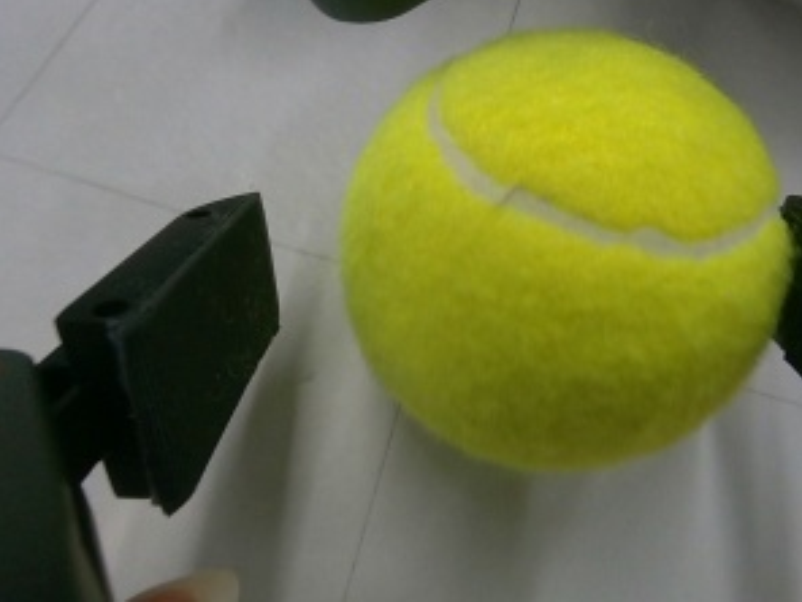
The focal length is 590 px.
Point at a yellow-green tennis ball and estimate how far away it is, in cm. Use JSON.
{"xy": [567, 237], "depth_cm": 6.4}
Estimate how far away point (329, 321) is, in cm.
11.7
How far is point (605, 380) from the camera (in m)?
0.07
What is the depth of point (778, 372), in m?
0.14
